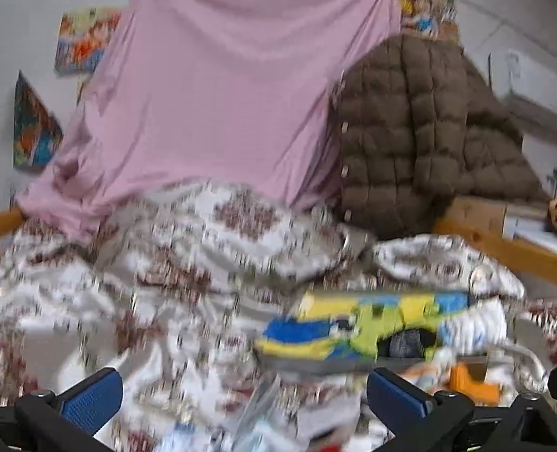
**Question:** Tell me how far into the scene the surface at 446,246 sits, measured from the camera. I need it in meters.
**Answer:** 0.864 meters

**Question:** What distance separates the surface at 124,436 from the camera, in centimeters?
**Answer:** 33.8 centimeters

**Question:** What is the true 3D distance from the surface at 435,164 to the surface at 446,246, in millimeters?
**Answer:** 234 millimeters

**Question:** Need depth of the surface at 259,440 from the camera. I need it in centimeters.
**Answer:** 32.2 centimeters

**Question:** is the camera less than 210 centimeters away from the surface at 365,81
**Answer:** Yes

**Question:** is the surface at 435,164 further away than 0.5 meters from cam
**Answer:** Yes

